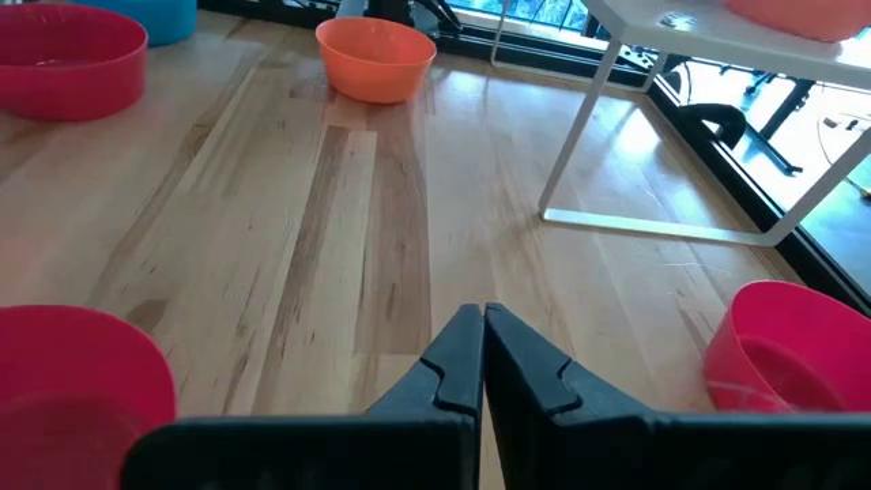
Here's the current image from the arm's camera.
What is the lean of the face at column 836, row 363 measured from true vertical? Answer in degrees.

13

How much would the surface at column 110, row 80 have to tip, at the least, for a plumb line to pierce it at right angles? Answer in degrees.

75

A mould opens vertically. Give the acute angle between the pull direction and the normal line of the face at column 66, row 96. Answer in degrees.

76

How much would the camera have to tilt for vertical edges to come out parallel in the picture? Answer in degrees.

43

